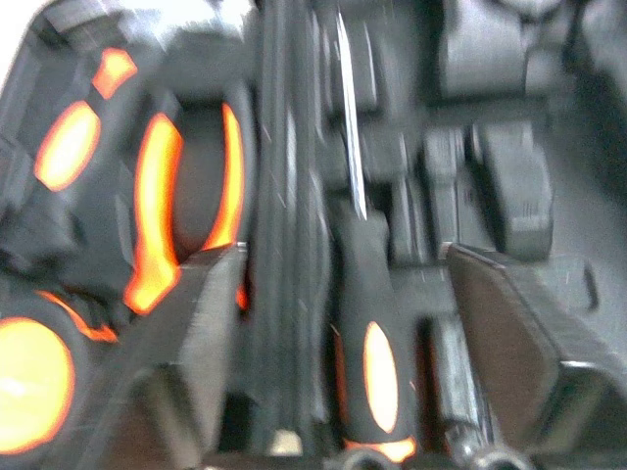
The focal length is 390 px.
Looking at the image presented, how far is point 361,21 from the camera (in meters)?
0.187

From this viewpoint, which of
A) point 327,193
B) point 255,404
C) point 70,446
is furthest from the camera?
point 327,193

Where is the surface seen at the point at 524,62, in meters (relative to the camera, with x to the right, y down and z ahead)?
(0.092, -0.075, 0.165)

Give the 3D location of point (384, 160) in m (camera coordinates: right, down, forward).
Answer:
(0.029, -0.030, 0.155)

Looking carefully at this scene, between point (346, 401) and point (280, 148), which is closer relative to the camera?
point (346, 401)

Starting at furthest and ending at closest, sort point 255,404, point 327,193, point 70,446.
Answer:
point 327,193 → point 255,404 → point 70,446

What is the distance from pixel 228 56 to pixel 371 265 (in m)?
0.124

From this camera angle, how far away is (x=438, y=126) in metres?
0.159

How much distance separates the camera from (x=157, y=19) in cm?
19.9

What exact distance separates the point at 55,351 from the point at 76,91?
123 millimetres

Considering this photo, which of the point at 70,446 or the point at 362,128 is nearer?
the point at 70,446

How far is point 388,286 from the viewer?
13.3 centimetres

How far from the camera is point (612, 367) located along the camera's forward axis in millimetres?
60

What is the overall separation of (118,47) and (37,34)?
49 millimetres

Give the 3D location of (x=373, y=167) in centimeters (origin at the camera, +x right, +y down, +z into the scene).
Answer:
(2.4, -2.7, 15.4)

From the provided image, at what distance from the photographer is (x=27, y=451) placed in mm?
123

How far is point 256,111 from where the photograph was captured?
171 millimetres

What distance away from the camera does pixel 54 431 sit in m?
0.124

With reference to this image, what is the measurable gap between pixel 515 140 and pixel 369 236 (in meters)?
0.072

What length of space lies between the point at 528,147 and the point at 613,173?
0.107 feet

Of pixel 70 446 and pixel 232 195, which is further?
pixel 232 195

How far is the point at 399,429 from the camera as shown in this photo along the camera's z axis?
0.118m

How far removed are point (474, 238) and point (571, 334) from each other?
79 millimetres
